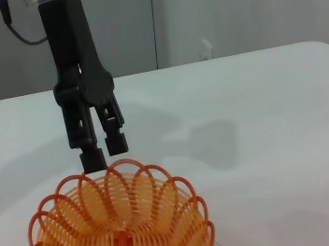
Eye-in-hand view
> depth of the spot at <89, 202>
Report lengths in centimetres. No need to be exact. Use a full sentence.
The estimated depth of the spot at <89, 202> from the camera is 46 centimetres.
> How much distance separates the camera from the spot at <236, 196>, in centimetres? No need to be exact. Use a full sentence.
In camera coordinates, the spot at <236, 196> has a depth of 55 centimetres.
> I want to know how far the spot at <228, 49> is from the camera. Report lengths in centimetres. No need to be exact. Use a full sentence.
Relative to the camera, the spot at <228, 49> sits at a depth of 135 centimetres.
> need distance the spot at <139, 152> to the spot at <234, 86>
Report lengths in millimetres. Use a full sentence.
The distance of the spot at <139, 152> from the spot at <234, 86> is about 198 millimetres.
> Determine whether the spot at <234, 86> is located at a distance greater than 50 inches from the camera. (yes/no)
no
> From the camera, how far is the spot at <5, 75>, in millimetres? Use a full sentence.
The distance between the lens and the spot at <5, 75> is 1987 millimetres.
